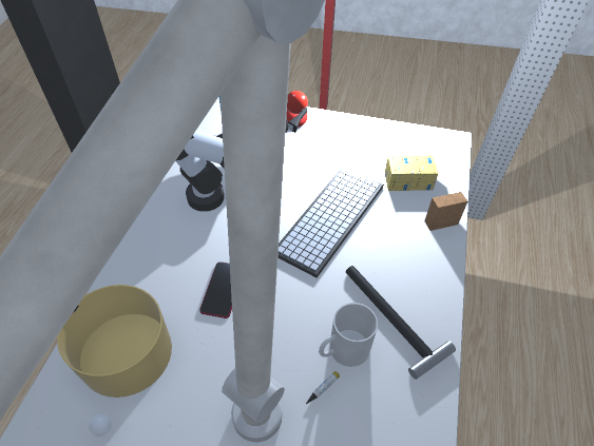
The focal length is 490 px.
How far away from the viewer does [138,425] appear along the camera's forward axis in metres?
0.922

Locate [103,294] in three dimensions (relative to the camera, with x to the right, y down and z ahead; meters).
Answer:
(-0.404, 0.150, 1.005)

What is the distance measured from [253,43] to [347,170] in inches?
40.99

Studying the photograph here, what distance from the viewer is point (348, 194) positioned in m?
1.309

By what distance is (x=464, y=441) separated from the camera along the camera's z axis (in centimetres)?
167.9

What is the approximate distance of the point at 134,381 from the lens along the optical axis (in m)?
0.923

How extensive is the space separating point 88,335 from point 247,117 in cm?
82.2

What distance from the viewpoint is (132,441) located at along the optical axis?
90.2 cm

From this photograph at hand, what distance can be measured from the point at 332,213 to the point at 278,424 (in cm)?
56.1

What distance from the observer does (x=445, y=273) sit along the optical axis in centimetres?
116.7

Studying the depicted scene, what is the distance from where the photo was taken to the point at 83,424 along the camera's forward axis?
92.1 cm

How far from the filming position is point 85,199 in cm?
30.0

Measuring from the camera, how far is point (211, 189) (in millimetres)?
1244

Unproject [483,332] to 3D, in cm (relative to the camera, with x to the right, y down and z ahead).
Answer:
(75.5, 44.4, 195.9)

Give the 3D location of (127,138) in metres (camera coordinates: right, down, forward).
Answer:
(-0.106, -0.052, 0.306)
